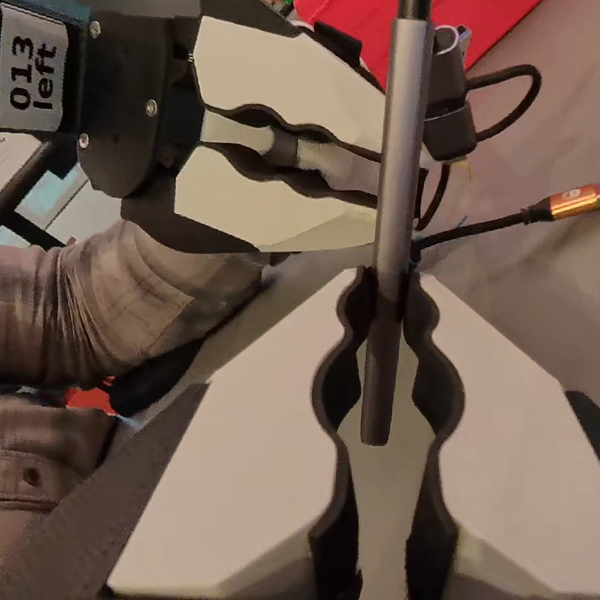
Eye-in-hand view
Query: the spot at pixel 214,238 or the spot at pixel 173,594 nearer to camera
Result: the spot at pixel 173,594
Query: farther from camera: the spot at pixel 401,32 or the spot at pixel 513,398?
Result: the spot at pixel 401,32
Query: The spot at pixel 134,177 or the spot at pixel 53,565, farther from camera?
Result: the spot at pixel 134,177
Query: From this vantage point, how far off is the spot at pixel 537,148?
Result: 0.275 metres
